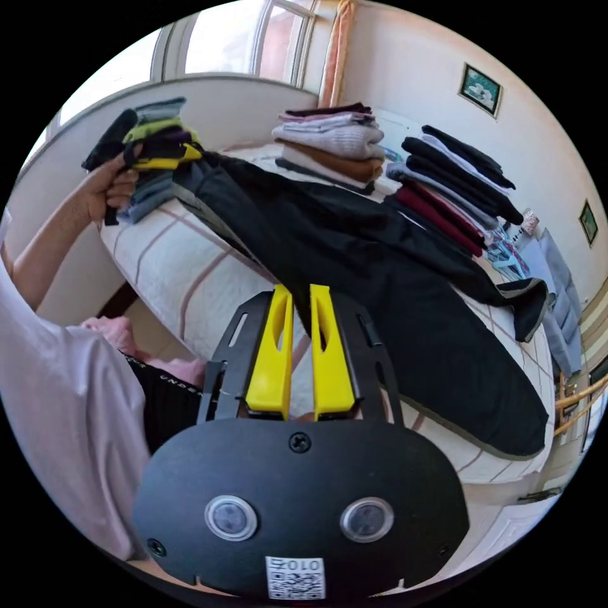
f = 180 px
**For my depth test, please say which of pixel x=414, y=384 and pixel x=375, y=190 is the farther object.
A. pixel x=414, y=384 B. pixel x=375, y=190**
B

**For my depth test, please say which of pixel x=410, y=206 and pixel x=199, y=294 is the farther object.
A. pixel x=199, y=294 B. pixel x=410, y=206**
B

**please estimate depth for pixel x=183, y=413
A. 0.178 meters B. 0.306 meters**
A

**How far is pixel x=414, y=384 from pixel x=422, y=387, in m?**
0.015 meters

